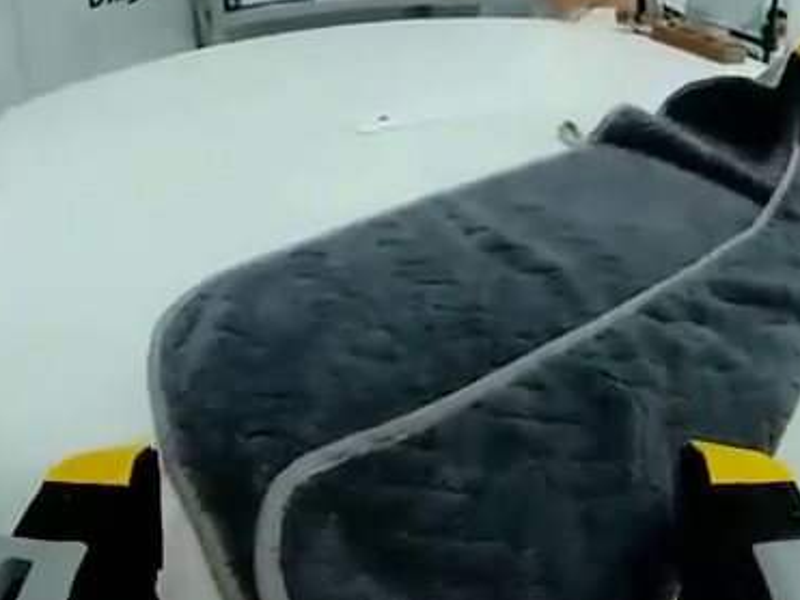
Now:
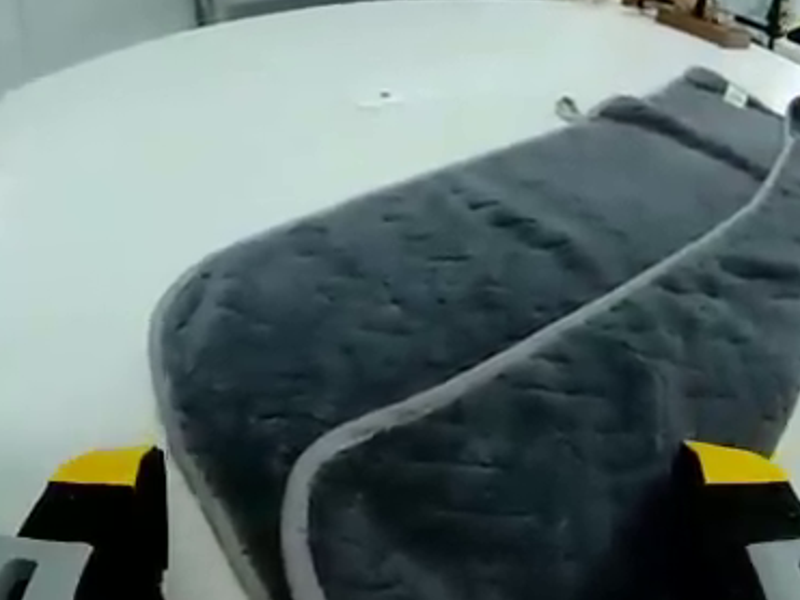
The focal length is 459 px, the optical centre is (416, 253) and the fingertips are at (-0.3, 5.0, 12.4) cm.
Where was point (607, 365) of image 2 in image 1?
[584, 394]
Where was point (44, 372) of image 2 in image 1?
[41, 386]
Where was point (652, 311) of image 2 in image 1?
[635, 340]
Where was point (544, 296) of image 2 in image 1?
[529, 323]
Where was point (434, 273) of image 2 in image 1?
[421, 297]
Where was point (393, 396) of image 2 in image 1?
[372, 420]
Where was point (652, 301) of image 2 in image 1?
[635, 329]
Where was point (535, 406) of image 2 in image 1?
[511, 434]
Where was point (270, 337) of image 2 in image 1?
[262, 360]
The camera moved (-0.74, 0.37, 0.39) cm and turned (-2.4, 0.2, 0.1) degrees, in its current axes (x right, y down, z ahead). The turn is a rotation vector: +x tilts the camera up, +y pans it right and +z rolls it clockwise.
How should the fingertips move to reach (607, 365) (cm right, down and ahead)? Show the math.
Match in image 1: (584, 394)
Lens distortion: significant, but it mostly cancels in the depth
With the camera's turn undone = (584, 394) rotated by (2.4, -0.2, -0.1) degrees = (580, 373)
Disparity in x = 580 - 607 = -27 px
Pixels from centre = 580 - 416 = 164 px
Depth = (focal length * move right - pixels from centre * move ahead) / disparity = (459 * (-0.74) - 164 * 0.39) / (-27) = (-339.66 - 63.96) / (-27) = -403.62 / (-27) = 14.9 cm
Right of the camera ~ 6.8 cm
Down from the camera ~ 4.0 cm
From the fingertips = (right, down, depth) - fingertips = (6.8, 4.0, 14.9) - (-0.3, 5.0, 12.4) = (7.1, -1.0, 2.5) cm
Between the fingers? no
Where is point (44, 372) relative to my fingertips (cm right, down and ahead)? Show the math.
Match in image 1: (41, 386)
Lens distortion: too large to triangulate
Depth ~ 14.6 cm
Right of the camera ~ -16.3 cm
Down from the camera ~ 5.2 cm
From the fingertips = (right, down, depth) - fingertips = (-16.3, 5.2, 14.6) - (-0.3, 5.0, 12.4) = (-16.0, 0.2, 2.2) cm
Between the fingers? no
